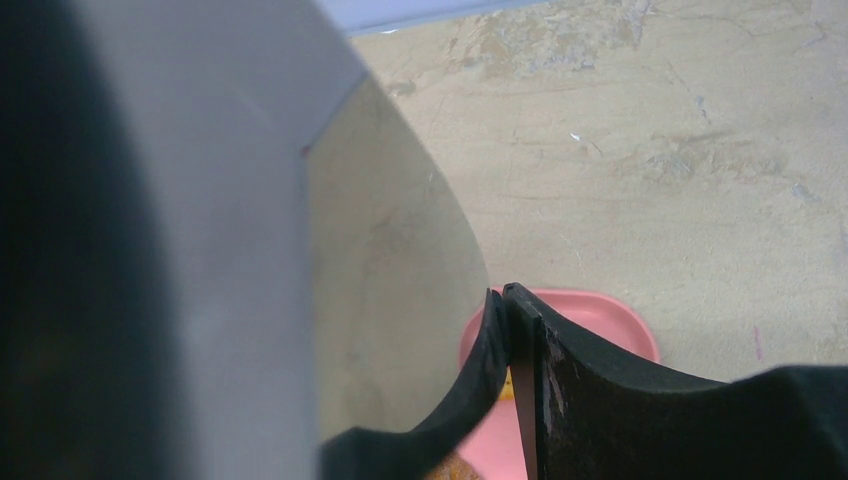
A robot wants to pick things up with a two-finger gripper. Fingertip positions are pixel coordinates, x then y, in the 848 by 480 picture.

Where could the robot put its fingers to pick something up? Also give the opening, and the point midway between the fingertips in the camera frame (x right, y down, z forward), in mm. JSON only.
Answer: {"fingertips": [[537, 283], [672, 356]], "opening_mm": 79, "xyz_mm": [93, 39, 238]}

